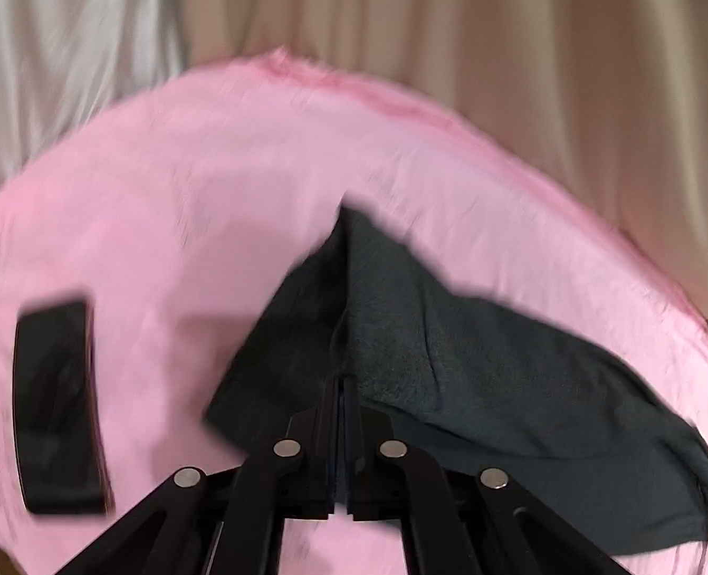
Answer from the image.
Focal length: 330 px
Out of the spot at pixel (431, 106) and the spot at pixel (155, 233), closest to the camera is the spot at pixel (155, 233).
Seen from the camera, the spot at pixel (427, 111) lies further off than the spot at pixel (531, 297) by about 15.4 cm.
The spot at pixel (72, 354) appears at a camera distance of 14.3 cm.
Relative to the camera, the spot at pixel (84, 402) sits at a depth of 13.2 cm.
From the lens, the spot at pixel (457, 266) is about 28.1 cm away.
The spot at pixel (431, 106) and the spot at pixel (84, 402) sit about 53.9 cm from each other.
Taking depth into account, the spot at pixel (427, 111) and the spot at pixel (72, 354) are 52.1 cm apart.
